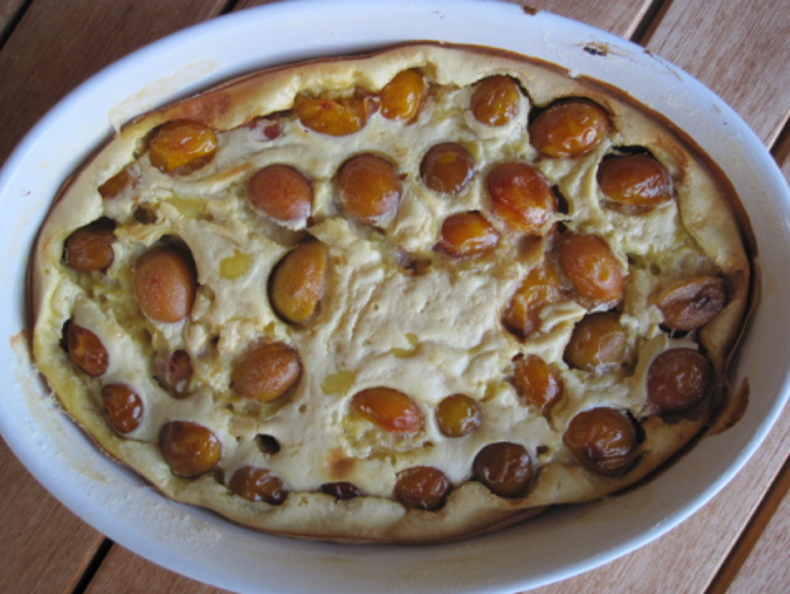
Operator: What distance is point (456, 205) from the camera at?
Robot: Around 15.2 inches.
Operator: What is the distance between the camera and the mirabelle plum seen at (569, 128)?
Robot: Around 15.1 inches.
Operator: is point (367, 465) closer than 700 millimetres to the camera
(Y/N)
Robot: Y.
